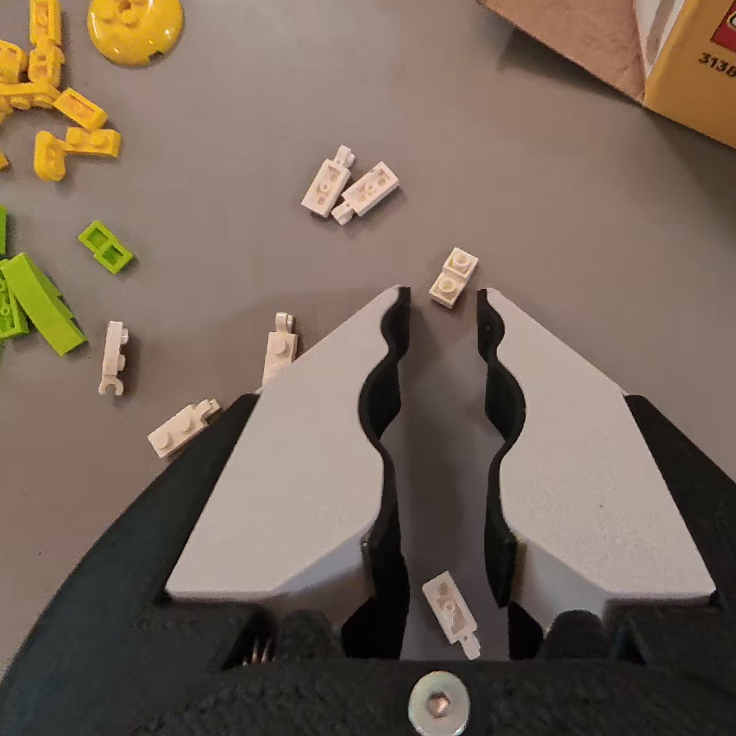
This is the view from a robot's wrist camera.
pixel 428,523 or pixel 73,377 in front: Pixel 428,523.
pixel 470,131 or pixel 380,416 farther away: Pixel 470,131.
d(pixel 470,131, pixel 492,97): 1.3 cm.
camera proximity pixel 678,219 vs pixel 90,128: Pixel 678,219.
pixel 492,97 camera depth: 15.4 cm.
